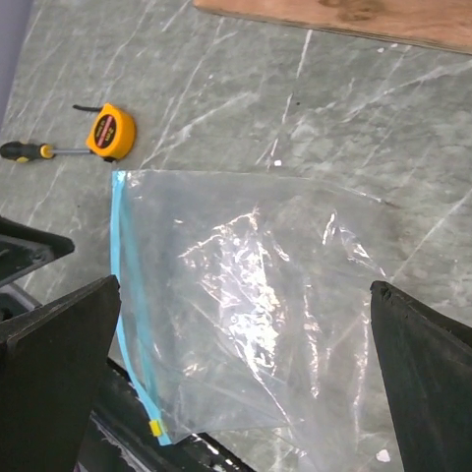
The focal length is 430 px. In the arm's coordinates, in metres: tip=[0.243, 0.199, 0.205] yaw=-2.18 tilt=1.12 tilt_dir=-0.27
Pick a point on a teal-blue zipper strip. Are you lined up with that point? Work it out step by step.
Teal-blue zipper strip: at (113, 230)
Spot straight below the gripper: (402, 291)
Gap right in the image ≈ -0.251 m
Gap up in the image ≈ 0.057 m
Image right, in the arm's axes = (cos(yaw), sin(yaw)) = (cos(-2.18), sin(-2.18)) = (-0.572, -0.820)
Image up, in the arm's axes = (-sin(yaw), cos(yaw)) = (0.820, -0.572)
Move = gap right × image right + gap up × image up = -0.251 × (-0.572, -0.820) + 0.057 × (0.820, -0.572) = (0.190, 0.173) m
New position = tip + move = (0.243, 0.199) + (0.190, 0.173) = (0.433, 0.372) m
Length of the move = √(0.190² + 0.173²) = 0.257 m
Lined up (within 0.02 m)? 0.257 ≥ 0.02, so no
